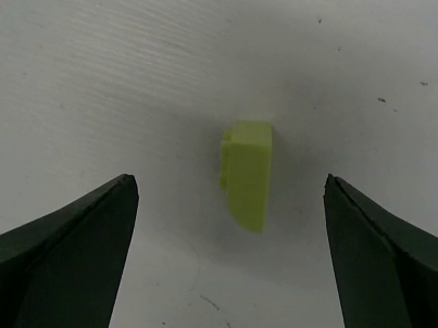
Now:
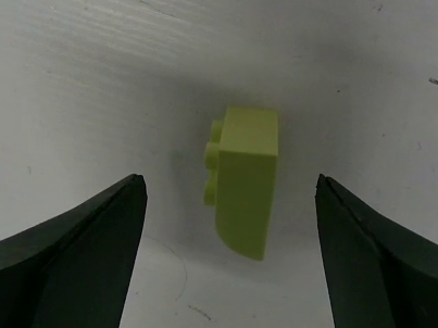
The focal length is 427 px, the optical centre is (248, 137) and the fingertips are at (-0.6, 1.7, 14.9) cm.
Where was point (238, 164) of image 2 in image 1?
[244, 154]
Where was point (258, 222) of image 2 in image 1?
[258, 200]
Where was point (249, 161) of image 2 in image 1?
[251, 151]
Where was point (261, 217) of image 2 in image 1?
[260, 196]
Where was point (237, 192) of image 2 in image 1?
[243, 176]
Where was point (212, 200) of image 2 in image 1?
[225, 185]
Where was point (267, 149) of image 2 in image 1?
[265, 142]
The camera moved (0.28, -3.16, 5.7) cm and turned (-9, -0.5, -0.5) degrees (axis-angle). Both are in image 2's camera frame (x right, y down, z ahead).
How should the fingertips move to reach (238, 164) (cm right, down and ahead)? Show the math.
Match in image 1: (244, 154)
Lens distortion: small
Corrected for the turn = (244, 154) rotated by (9, 0.5, 0.5) degrees = (248, 87)
Parallax in y = 87 − 164 = -77 px
Pixels from centre = 87 − 137 = -50 px
Depth = (focal length × move down − pixels from centre × move ahead) / parallax = (427 × (-3.16) − (-50) × 5.7) / (-77) = (-1349.32 − (-285)) / (-77) = -1064.32 / (-77) = 13.8 cm
Right of the camera = (x − centre x) × depth / focal length = (238 − 248) × 13.8 / 427 = -0.3 cm
Down from the camera = (y − centre y) × depth / focal length = (164 − 137) × 13.8 / 427 = 0.9 cm
Offset = (right, down, depth) − fingertips = (-0.3, 0.9, 13.8) − (-0.6, 1.7, 14.9) = (0.3, -0.8, -1.1) cm
Between the fingers? maybe
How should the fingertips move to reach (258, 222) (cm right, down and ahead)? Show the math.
Match in image 1: (258, 200)
Lens distortion: small
Corrected for the turn = (258, 200) rotated by (9, 0.5, 0.5) degrees = (261, 133)
Parallax in y = 133 − 222 = -89 px
Pixels from centre = 133 − 137 = -4 px
Depth = (focal length × move down − pixels from centre × move ahead) / parallax = (427 × (-3.16) − (-4) × 5.7) / (-89) = (-1349.32 − (-22.8)) / (-89) = -1326.52 / (-89) = 14.9 cm
Right of the camera = (x − centre x) × depth / focal length = (258 − 248) × 14.9 / 427 = 0.3 cm
Down from the camera = (y − centre y) × depth / focal length = (222 − 137) × 14.9 / 427 = 3.0 cm
Offset = (right, down, depth) − fingertips = (0.3, 3.0, 14.9) − (-0.6, 1.7, 14.9) = (0.9, 1.3, 0.0) cm
Between the fingers? yes
